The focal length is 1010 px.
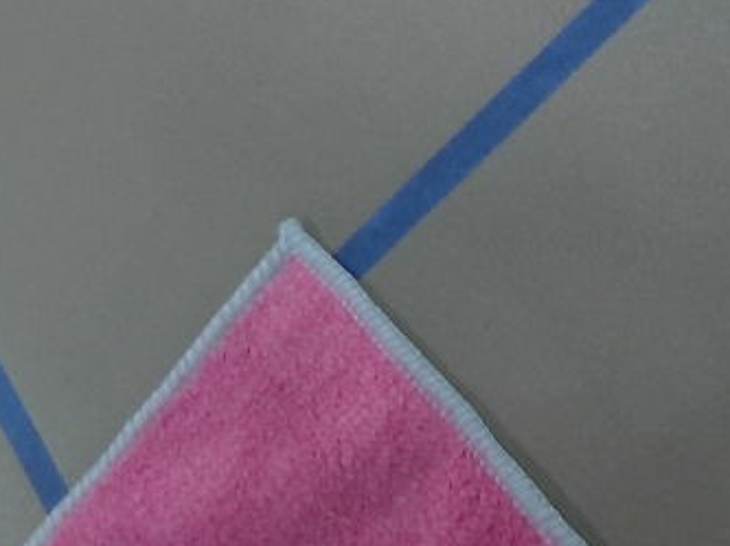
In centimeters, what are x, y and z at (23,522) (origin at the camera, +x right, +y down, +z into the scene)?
(-9.7, 7.1, 30.9)

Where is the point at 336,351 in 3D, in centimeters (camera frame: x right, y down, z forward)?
(-0.7, 2.0, 26.1)

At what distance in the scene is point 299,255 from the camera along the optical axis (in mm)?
270

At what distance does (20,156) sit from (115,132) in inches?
1.47

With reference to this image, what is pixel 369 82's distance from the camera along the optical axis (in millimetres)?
266

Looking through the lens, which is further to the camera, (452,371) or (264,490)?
(264,490)

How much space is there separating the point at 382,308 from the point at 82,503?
0.106 m

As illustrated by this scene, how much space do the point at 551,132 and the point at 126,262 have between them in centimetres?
13.2

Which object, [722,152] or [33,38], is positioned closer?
[722,152]

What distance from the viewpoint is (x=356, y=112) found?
0.267 metres

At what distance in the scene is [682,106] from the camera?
0.734ft

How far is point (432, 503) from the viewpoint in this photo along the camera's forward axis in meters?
0.244

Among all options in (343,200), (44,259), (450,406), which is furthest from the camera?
(44,259)

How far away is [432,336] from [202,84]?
0.103 meters

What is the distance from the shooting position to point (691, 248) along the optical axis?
22.0 centimetres

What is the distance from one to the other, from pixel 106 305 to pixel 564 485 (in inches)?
5.70

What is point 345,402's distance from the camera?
0.844 ft

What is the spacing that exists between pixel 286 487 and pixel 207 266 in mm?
65

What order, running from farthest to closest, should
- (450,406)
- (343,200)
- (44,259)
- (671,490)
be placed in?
(44,259) > (343,200) > (450,406) > (671,490)

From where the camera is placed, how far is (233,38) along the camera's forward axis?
29.0cm

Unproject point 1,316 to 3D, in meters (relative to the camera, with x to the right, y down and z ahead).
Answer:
(-0.109, 0.013, 0.323)

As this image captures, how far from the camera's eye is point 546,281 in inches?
9.32
